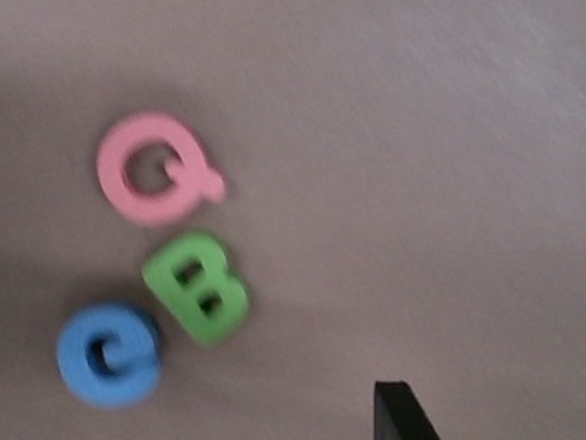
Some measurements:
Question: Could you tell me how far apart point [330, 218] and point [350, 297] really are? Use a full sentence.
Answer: The distance of point [330, 218] from point [350, 297] is about 2.7 centimeters.

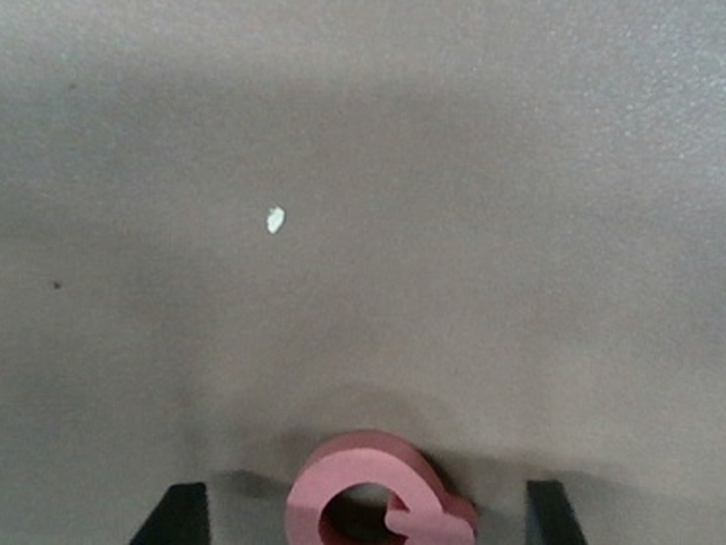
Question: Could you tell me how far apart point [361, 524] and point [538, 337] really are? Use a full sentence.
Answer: The distance of point [361, 524] from point [538, 337] is about 5.5 centimeters.

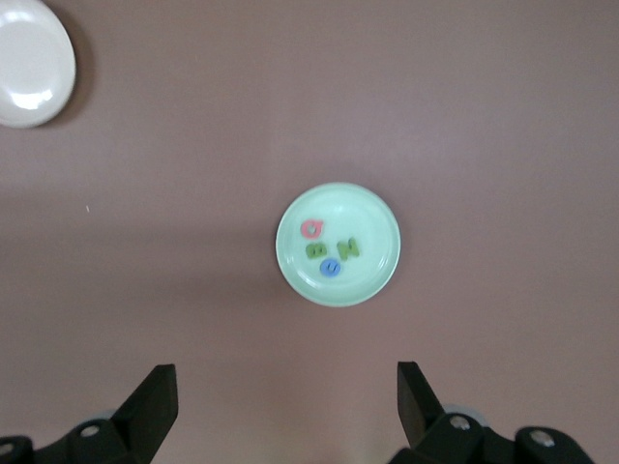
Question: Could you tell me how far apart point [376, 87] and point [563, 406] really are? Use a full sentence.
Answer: The distance of point [376, 87] from point [563, 406] is about 62.4 centimeters.

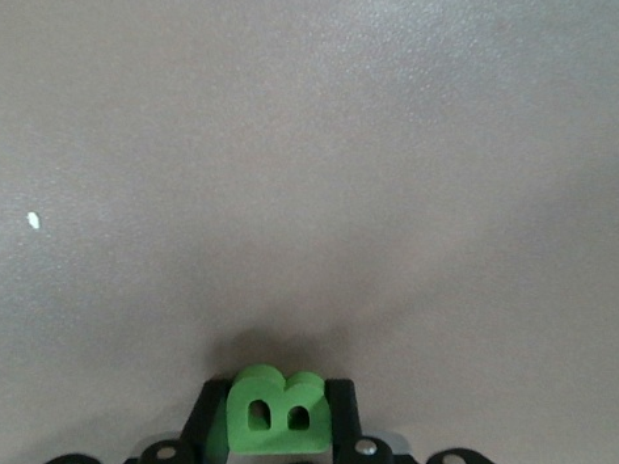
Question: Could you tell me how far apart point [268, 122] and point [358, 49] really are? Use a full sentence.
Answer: The distance of point [268, 122] from point [358, 49] is about 3.3 centimeters.

